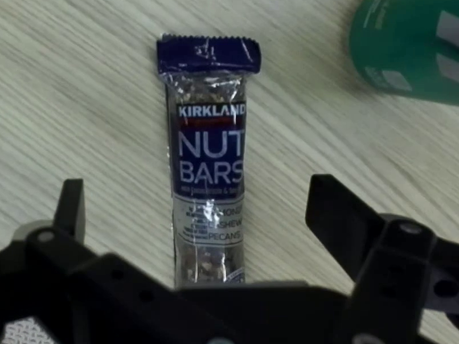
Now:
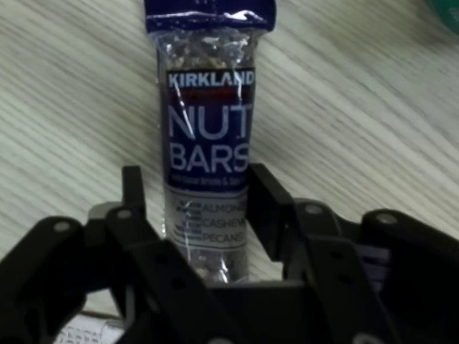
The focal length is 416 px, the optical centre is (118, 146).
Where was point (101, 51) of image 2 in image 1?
[98, 81]
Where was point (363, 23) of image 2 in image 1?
[304, 72]
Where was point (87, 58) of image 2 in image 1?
[86, 87]
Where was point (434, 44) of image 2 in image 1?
[356, 91]
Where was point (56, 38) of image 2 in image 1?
[61, 69]
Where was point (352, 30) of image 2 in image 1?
[296, 77]
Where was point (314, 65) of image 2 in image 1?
[266, 102]
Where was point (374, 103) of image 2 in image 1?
[311, 134]
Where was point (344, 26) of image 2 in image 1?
[290, 73]
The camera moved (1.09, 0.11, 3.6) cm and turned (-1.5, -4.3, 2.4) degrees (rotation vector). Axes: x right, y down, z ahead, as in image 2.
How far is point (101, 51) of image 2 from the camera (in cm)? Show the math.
In image 1: (98, 81)
Lens distortion: small
Without the rotation = (98, 81) rotated by (1.5, 4.3, -2.4) degrees = (126, 70)
Shift in x = 126 - 101 = 25 px
Pixels from centre = 126 - 118 = 8 px
Depth = (focal length · move right - pixels from centre · move ahead) / shift = (416 · 1.09 - 8 · 3.6) / 25 = (453.44 - 28.8) / 25 = 424.64 / 25 = 17.0 cm
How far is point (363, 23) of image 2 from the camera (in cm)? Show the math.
In image 1: (304, 72)
Lens distortion: small
Without the rotation = (304, 72) rotated by (1.5, 4.3, -2.4) degrees = (340, 49)
Shift in y = 49 - 23 = 26 px
Pixels from centre = 49 - 146 = -97 px
Depth = (focal length · move down - pixels from centre · move ahead) / shift = (416 · 0.11 - (-97) · 3.6) / 26 = (45.76 - (-349.2)) / 26 = 394.96 / 26 = 15.2 cm
